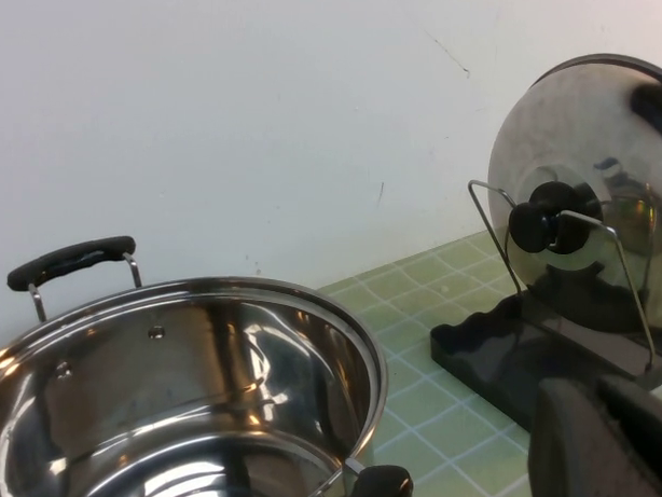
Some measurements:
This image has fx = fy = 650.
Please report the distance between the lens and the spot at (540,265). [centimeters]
That's 51.1 cm.
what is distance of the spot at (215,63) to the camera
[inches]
Roughly 21.6 in from the viewpoint.
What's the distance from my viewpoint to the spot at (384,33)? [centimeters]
Roughly 62.6 cm.
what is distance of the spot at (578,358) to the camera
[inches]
Its depth is about 20.8 in.
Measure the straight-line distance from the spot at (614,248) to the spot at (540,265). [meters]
About 0.068 m apart.
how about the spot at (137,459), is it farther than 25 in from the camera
no
